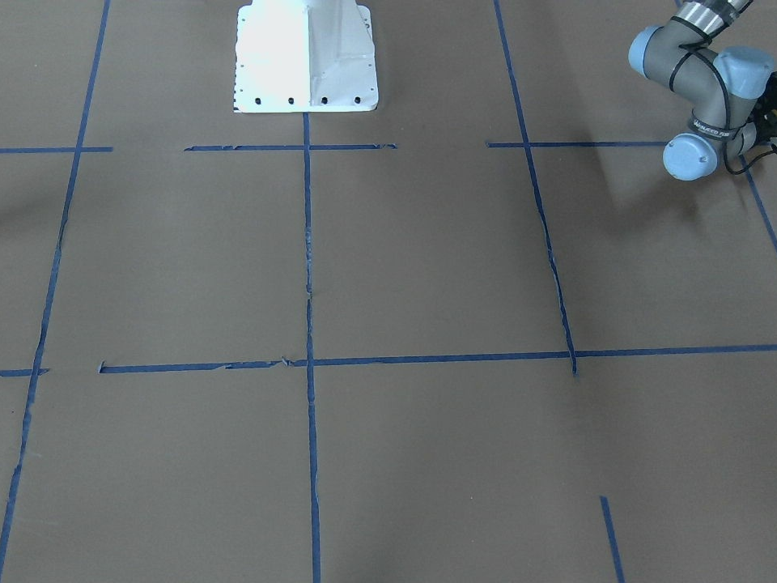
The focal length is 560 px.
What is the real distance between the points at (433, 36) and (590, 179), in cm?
42.6
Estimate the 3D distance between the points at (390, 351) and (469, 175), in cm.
35.8
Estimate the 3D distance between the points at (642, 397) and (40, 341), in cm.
90.5
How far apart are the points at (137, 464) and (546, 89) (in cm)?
96.8
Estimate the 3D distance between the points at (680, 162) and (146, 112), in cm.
91.0
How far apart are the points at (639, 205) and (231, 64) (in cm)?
79.0
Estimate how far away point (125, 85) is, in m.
1.03
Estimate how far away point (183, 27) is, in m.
1.10
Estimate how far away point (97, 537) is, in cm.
72.8
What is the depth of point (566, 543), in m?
0.75
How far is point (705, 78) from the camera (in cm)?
83.4
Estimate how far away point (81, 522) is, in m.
0.73
